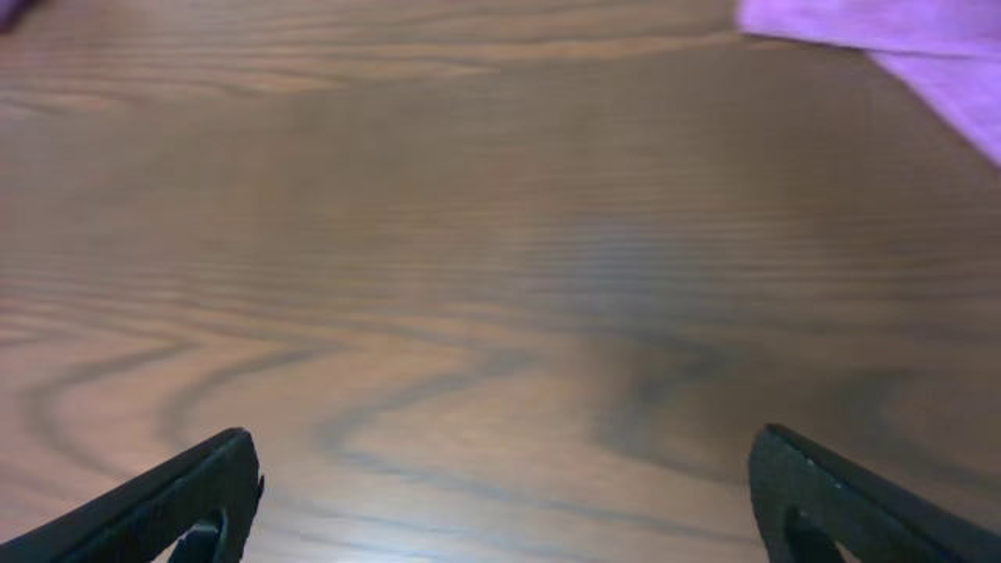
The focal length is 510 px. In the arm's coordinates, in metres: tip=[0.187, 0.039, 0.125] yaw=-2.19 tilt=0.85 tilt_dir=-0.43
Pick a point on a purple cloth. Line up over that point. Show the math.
Purple cloth: pixel (929, 39)
Going straight down, the gripper lands at: (561, 484)
Gap right in the image ≈ 0.190 m
Gap up in the image ≈ 0.202 m
Image right, in the arm's axes = (cos(yaw), sin(yaw)) = (cos(-2.19), sin(-2.19)) = (-0.580, -0.814)
Image up, in the arm's axes = (-sin(yaw), cos(yaw)) = (0.814, -0.580)
Move = gap right × image right + gap up × image up = 0.190 × (-0.580, -0.814) + 0.202 × (0.814, -0.580) = (0.054, -0.272) m
Goal = tip + move = (0.187, 0.039) + (0.054, -0.272) = (0.241, -0.233) m
Length of the move = √(0.054² + (-0.272)²) = 0.277 m
Already lined up (within 0.02 m)? 0.277 ≥ 0.02, so no
